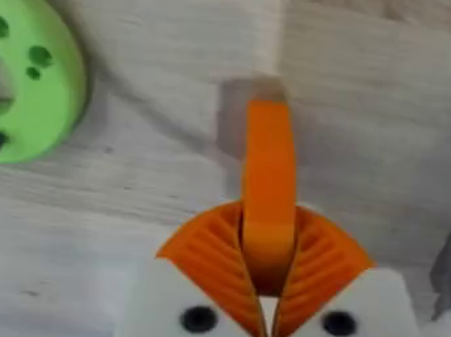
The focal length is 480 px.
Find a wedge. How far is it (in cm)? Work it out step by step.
Location: (269, 180)
Endpoints: (242, 190), (296, 190)
Span in the image = 296 − 242 = 54 px
Actual span ≈ 2.1 cm
Depth = focal length × actual span ÷ span in the image = 480 × 2.1 ÷ 54 = 18.7 cm
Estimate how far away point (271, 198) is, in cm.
18.5
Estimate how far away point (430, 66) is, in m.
0.22
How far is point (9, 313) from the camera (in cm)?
32.5
